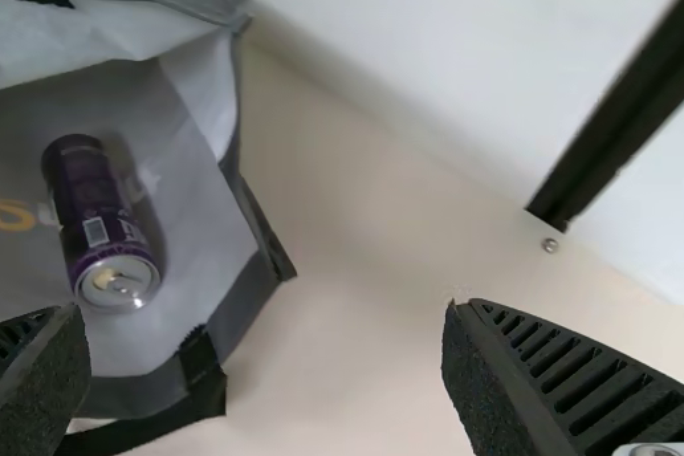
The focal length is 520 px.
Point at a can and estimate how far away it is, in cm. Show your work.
Location: (112, 269)
Edge pixels: (59, 239), (132, 209)
Span in the image = sqrt((132 - 59)^2 + (239 - 209)^2) = 79 px
True span: about 5.3 cm
Distance = focal length * true span / span in the image = 520 * 5.3 / 79 = 34.9 cm
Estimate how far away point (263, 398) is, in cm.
39.4
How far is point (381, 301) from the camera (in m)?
0.427
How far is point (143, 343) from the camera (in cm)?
35.1
